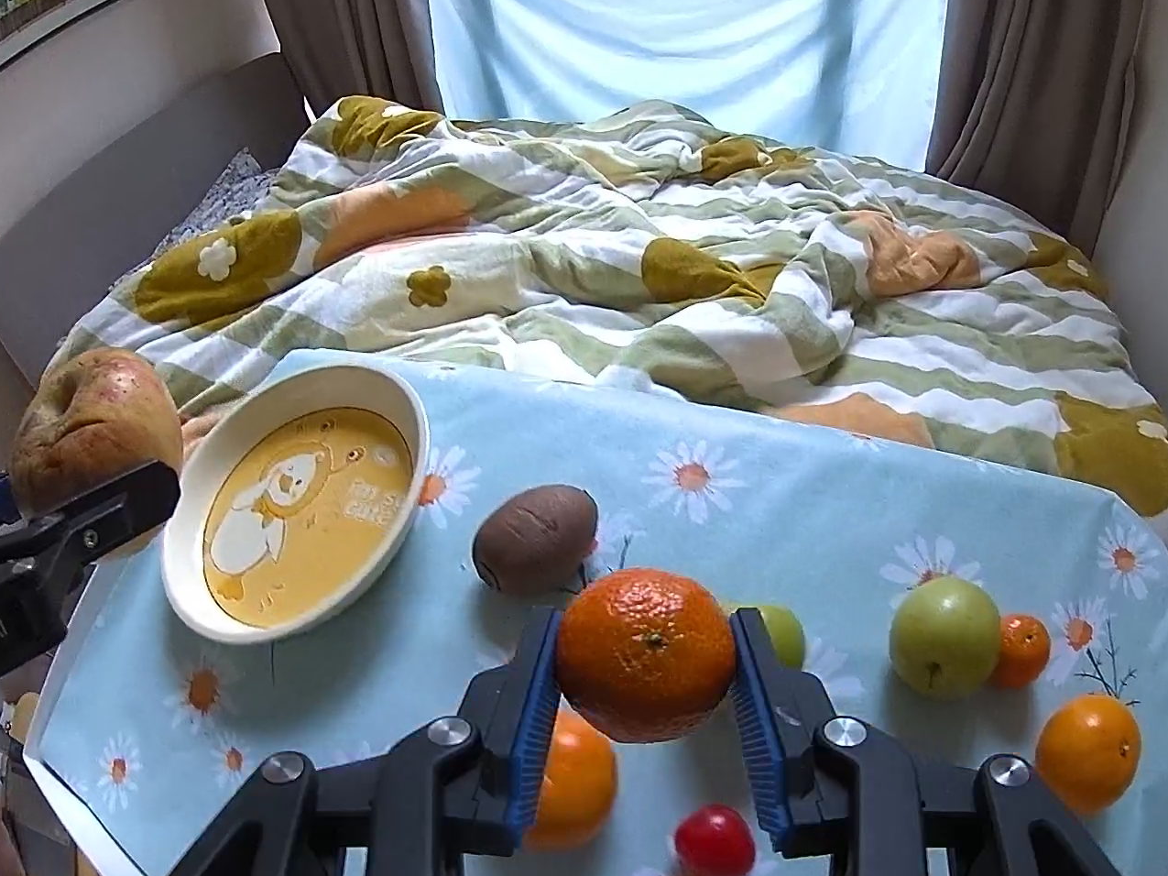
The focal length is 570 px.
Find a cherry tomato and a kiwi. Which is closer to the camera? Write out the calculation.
Cherry tomato: at (714, 841), depth ≈ 17.9 cm
Kiwi: at (535, 537), depth ≈ 25.1 cm
Compare the depths: 17.9 < 25.1
Closer: cherry tomato
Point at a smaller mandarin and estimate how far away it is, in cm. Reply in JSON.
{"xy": [1022, 651], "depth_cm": 20.7}
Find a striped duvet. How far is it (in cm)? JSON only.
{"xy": [640, 299], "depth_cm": 68.1}
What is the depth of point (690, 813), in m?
0.207
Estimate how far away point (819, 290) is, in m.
0.620
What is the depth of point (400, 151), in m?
0.799
